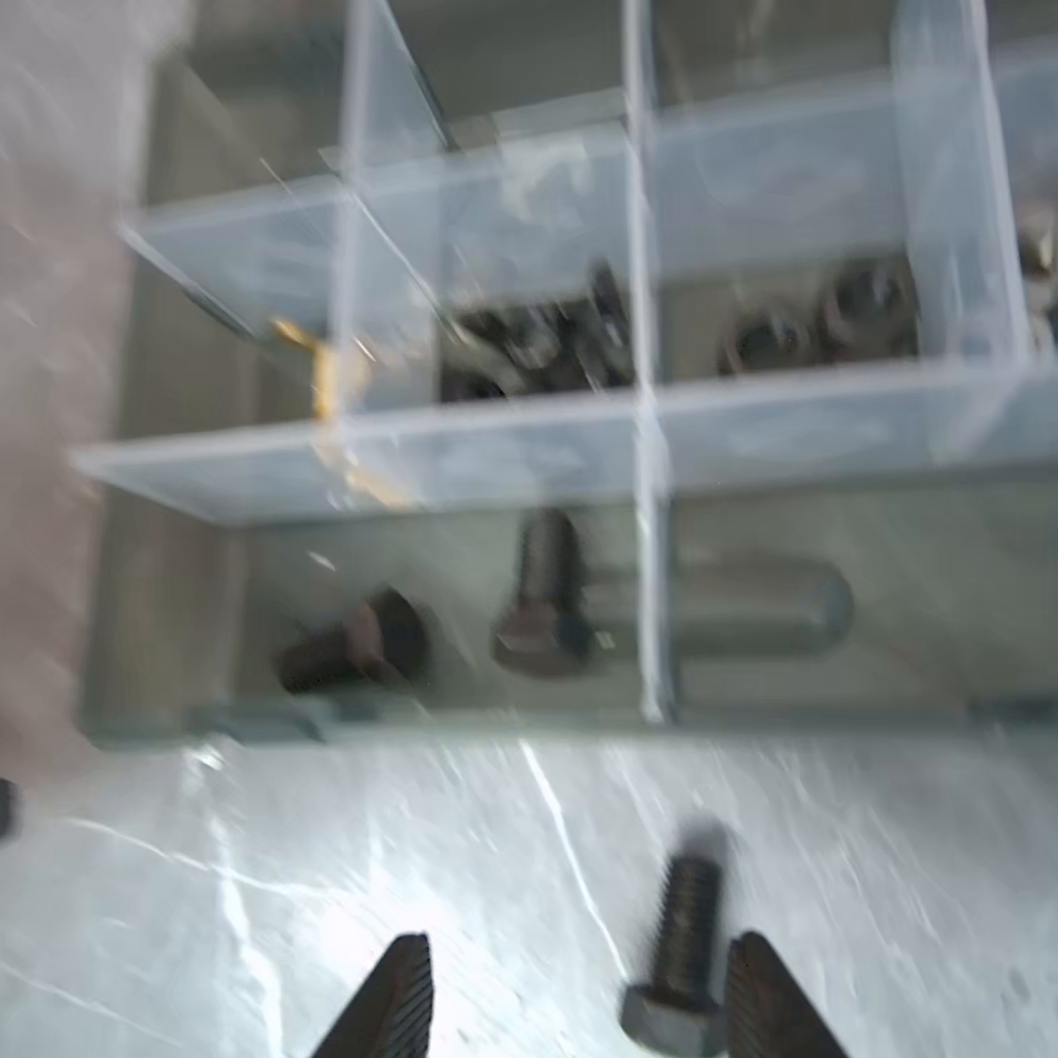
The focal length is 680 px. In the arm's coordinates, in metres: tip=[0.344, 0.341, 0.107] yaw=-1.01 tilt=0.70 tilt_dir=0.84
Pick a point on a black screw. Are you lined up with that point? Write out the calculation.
Black screw: pixel (677, 959)
Where the gripper would land if it went straight down: (648, 854)
Gap right in the picture ≈ 0.009 m
Gap up in the picture ≈ -0.020 m
Picture right, in the arm's axes = (cos(yaw), sin(yaw)) = (cos(-1.01), sin(-1.01)) = (0.532, -0.847)
Picture up, in the arm's axes = (-sin(yaw), cos(yaw)) = (0.847, 0.532)
Move = gap right · picture right + gap up · picture up = 0.009 · (0.532, -0.847) + (-0.020) · (0.847, 0.532) = (-0.012, -0.018) m
New position = tip + move = (0.344, 0.341) + (-0.012, -0.018) = (0.332, 0.323) m
Length of the move = √((-0.012)² + (-0.018)²) = 0.022 m
Lined up (within 0.02 m)? 0.022 ≥ 0.02, so no
